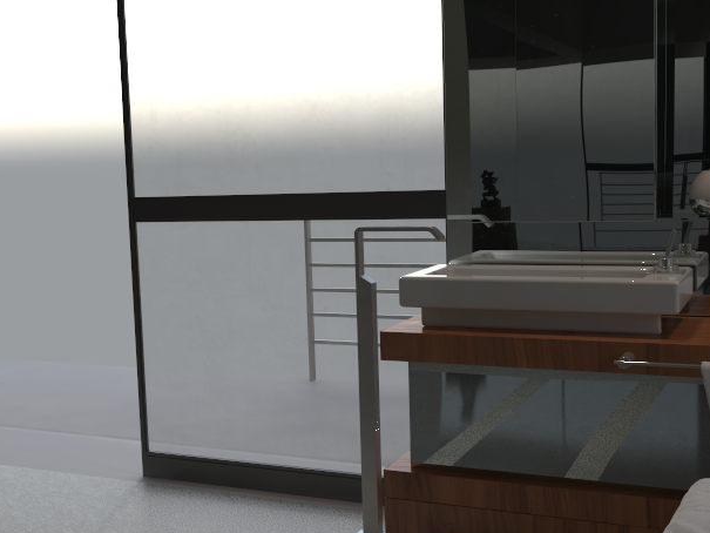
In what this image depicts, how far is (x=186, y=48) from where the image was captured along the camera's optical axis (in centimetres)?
655

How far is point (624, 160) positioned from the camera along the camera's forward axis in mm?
3077

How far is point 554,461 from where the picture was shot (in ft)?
9.31

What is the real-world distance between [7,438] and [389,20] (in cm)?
313

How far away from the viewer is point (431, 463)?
2.98m

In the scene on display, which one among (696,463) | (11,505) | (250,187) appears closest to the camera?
(696,463)

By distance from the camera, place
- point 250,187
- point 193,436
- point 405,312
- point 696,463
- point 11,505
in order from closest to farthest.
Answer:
point 696,463 < point 11,505 < point 405,312 < point 250,187 < point 193,436

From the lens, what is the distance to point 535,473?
9.39ft

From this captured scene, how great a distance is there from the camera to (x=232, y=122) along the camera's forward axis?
6.39 m

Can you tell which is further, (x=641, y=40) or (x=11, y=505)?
(x=11, y=505)

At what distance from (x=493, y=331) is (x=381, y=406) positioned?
20.5 ft

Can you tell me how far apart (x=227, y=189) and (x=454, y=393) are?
372cm

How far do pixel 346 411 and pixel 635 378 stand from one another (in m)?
6.64

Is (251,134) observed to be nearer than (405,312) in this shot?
No

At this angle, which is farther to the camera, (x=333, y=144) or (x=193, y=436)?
(x=193, y=436)

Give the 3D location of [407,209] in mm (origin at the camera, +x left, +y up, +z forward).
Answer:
(-172, 187, 3454)

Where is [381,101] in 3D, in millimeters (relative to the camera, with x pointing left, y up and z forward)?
(-151, 944, 6014)

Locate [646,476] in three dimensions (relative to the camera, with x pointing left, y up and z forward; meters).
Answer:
(-0.75, -0.54, 2.75)

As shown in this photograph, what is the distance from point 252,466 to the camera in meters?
3.79

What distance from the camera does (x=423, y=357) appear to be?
290 cm

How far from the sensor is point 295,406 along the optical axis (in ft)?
31.1

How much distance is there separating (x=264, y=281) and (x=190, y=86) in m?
1.34

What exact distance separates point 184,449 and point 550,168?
650 centimetres
